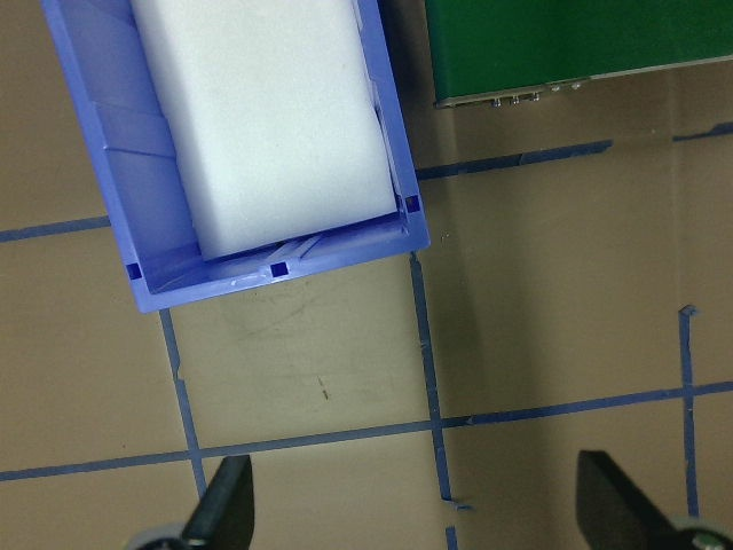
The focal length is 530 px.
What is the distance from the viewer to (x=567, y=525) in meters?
0.53

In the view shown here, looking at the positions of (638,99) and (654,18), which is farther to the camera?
(638,99)

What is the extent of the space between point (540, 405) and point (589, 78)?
0.29 meters

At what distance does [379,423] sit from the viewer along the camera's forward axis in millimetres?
517

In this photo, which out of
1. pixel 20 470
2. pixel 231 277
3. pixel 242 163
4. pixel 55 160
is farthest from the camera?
pixel 20 470

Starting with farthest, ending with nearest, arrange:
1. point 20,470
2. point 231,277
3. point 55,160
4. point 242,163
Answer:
point 20,470 > point 55,160 > point 242,163 > point 231,277

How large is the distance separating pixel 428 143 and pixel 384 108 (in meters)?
0.14

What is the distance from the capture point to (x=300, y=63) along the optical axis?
0.43 metres

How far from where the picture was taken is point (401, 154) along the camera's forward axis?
13.28 inches

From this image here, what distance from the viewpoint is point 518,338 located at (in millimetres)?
497

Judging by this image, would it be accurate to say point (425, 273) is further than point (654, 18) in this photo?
Yes

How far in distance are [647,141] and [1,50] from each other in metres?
0.57

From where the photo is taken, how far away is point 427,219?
1.571 feet

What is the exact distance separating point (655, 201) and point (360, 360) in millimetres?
303

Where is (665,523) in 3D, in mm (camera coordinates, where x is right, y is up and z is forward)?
(61, -51, 109)

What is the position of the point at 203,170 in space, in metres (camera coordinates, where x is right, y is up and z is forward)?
(-0.140, 0.088, 0.441)

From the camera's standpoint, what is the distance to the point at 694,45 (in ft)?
1.25

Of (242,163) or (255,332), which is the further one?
(255,332)

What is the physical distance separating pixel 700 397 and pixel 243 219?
45.4cm

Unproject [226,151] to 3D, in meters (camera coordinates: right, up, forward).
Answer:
(-0.120, 0.102, 0.438)

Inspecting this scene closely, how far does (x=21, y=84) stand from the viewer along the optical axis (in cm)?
46.8

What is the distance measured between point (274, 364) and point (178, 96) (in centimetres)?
25.3

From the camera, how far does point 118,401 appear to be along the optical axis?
52.2 centimetres
